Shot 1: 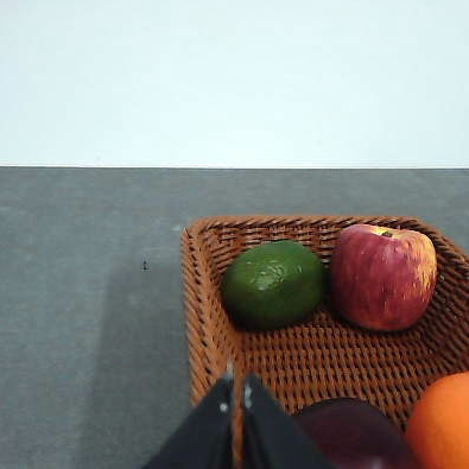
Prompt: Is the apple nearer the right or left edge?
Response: right

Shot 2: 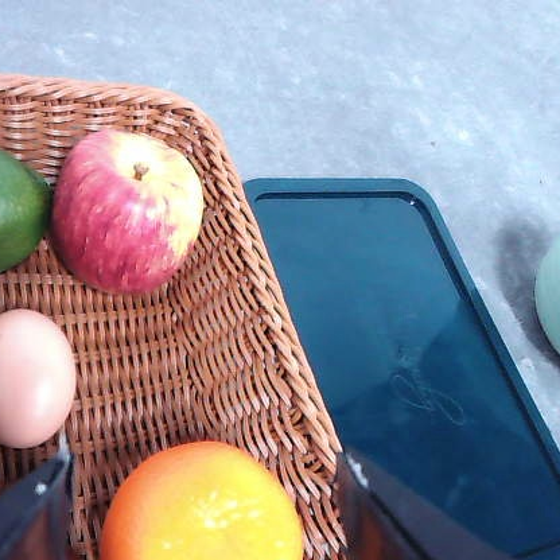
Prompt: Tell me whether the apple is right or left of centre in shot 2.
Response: left

